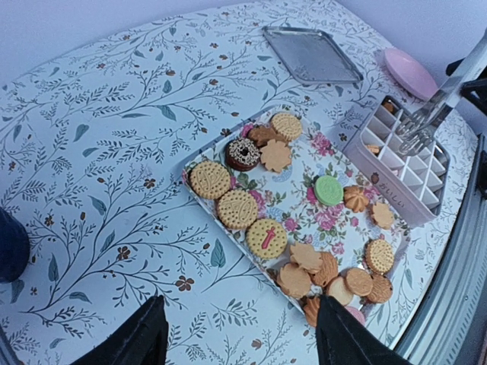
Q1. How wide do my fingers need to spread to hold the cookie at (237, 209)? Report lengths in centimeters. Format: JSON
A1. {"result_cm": 4.5}

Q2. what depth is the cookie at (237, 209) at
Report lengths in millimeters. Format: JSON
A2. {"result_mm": 298}

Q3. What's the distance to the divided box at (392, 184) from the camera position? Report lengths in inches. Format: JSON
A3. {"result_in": 13.1}

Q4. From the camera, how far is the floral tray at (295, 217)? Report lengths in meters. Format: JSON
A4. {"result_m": 0.320}

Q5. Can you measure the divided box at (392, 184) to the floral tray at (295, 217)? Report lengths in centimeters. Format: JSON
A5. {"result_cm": 15.5}

